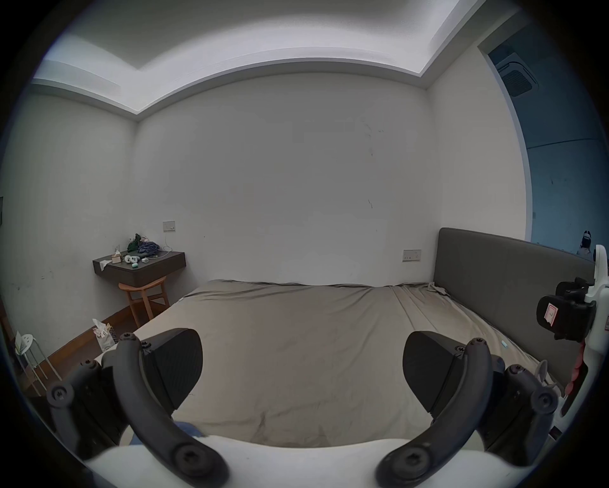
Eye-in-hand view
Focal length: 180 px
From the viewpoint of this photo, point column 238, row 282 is 144.1 cm away.
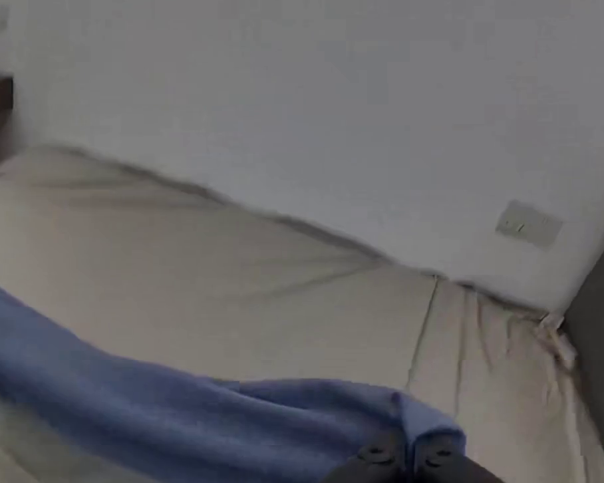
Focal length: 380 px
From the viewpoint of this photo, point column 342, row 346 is 75.9 cm away.
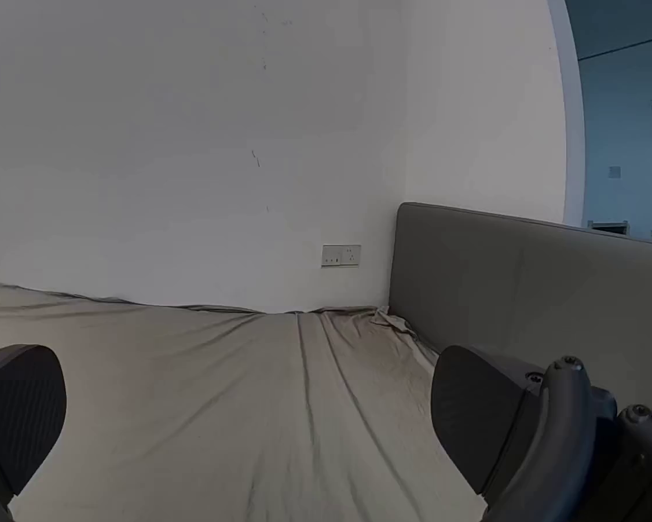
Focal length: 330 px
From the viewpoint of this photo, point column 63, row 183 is 104.5 cm away.
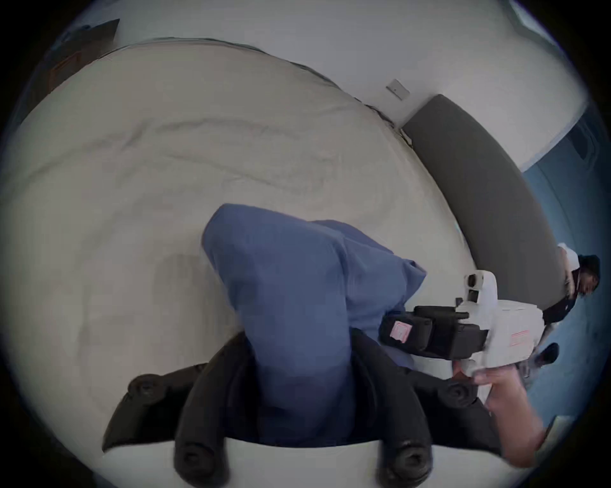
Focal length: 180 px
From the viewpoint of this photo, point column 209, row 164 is 16.5 cm away.
